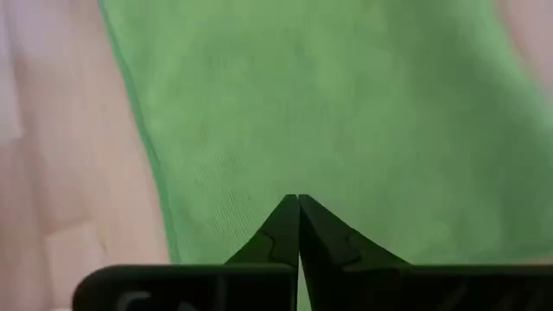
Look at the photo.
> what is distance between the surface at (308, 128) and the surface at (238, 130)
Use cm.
4.0
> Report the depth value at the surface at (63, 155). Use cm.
19.2
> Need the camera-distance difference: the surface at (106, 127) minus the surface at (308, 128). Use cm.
3.5
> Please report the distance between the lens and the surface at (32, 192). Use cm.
19.6
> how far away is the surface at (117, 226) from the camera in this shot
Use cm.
17.5
